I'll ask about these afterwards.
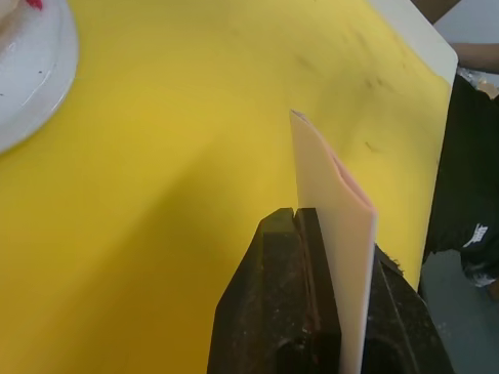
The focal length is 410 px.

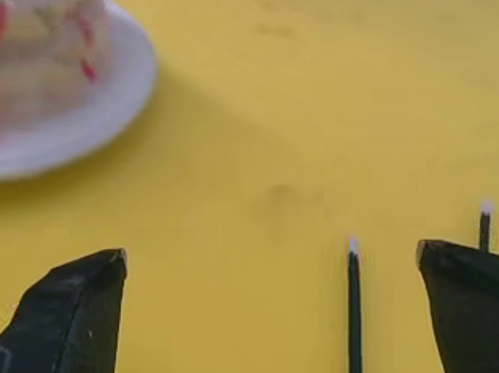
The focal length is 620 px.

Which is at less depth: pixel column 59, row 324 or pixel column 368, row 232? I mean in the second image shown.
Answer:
pixel column 59, row 324
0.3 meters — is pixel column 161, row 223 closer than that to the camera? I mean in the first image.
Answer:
yes
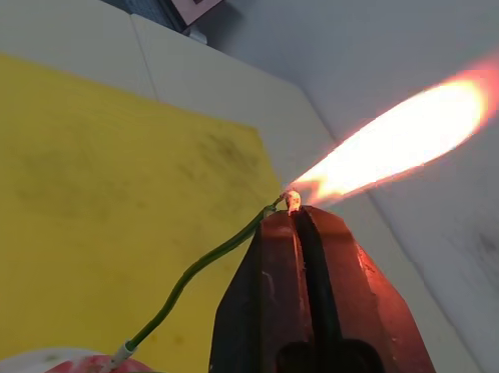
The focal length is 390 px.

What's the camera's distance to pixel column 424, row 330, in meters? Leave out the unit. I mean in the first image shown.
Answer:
0.060
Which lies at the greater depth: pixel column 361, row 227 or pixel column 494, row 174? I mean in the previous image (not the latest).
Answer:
pixel column 494, row 174
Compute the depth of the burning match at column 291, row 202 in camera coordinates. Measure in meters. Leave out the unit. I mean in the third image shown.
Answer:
0.101
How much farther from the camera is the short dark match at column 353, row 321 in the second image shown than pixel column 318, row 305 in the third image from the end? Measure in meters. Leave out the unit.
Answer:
0.100
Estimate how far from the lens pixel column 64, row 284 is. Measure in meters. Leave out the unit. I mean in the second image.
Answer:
0.082
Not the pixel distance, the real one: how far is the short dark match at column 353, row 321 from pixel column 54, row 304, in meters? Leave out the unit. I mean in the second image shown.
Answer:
0.102
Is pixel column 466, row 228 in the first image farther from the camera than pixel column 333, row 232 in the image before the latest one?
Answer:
yes
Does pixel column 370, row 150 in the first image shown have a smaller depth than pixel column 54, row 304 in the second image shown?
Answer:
no
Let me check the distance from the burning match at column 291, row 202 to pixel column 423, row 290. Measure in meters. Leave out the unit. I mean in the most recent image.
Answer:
0.537
